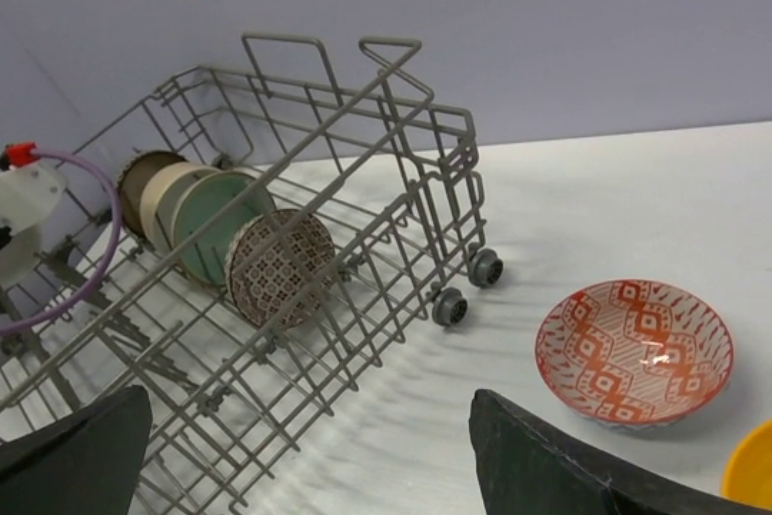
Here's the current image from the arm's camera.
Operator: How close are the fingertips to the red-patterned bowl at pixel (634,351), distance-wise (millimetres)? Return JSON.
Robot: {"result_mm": 357}
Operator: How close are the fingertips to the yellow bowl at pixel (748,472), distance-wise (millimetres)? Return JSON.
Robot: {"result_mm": 275}
